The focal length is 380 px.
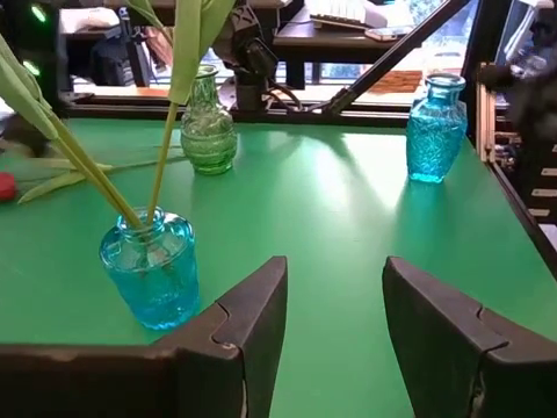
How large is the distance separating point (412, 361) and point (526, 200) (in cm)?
72.6

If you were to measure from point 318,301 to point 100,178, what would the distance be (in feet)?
0.679

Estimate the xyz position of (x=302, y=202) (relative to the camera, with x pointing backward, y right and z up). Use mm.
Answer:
(-472, 30, 8)

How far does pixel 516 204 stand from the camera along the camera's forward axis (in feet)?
1.464

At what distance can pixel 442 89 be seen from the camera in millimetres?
434

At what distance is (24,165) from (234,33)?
368 millimetres

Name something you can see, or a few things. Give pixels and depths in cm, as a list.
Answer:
- blue vase (149, 267): 28.3 cm

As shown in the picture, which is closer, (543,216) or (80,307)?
(80,307)

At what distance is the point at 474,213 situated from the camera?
44.1cm

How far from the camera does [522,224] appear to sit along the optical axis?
1.374 ft

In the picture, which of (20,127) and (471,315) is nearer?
(471,315)

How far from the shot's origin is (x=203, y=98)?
48.2 cm

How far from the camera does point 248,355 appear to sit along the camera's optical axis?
0.212 feet

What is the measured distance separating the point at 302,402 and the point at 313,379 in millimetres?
20

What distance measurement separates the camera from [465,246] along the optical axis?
39.3 cm

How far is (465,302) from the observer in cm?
7.4

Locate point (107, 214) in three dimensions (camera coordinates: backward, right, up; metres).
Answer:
(-0.464, -0.207, -0.006)
